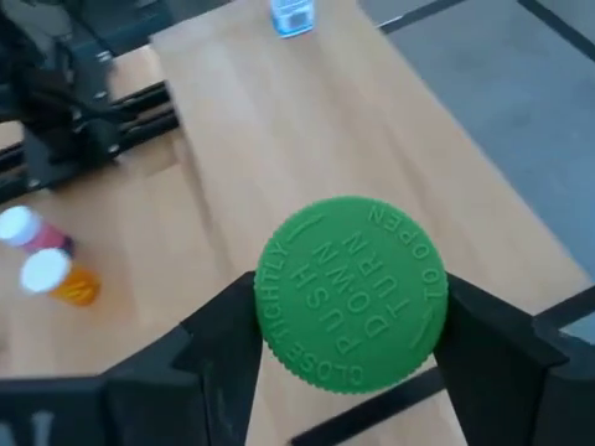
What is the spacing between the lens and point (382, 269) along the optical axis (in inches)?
3.36

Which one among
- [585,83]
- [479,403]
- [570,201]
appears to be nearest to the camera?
[479,403]

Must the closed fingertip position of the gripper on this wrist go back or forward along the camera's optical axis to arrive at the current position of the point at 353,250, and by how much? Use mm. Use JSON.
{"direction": "back", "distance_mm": 22}

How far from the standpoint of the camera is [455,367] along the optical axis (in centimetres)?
8.7

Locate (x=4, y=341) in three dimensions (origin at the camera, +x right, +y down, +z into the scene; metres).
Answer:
(-0.319, 0.129, 0.442)

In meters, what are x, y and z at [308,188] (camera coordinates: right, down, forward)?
(0.008, -0.025, 0.289)

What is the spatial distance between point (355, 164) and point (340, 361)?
222 mm

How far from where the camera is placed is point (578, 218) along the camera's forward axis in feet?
3.650

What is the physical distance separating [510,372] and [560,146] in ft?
4.668

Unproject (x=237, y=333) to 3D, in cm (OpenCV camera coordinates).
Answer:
(-1.1, 2.0, 7.4)

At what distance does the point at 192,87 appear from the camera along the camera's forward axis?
0.358 meters

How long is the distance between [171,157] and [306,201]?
0.980ft

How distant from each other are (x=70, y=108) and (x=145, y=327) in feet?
0.916

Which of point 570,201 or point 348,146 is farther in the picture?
point 570,201

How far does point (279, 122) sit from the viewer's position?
12.70 inches

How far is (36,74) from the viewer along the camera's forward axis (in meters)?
0.423

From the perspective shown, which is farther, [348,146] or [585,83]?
[585,83]

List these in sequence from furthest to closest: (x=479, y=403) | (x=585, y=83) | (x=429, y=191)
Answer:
(x=585, y=83) → (x=429, y=191) → (x=479, y=403)

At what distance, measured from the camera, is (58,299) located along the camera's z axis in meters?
0.420

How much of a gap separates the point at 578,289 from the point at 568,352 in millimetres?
191

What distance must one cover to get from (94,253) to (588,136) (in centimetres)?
140.9

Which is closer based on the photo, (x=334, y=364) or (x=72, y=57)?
(x=334, y=364)

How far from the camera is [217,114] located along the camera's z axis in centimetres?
33.8

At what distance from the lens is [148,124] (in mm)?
535

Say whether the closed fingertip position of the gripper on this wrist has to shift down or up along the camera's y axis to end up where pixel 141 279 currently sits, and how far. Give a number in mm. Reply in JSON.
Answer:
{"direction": "down", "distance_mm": 45}

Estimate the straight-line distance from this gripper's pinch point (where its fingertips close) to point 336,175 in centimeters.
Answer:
18.8

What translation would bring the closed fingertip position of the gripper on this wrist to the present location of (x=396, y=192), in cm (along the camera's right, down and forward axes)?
(5.3, -3.8, 16.3)
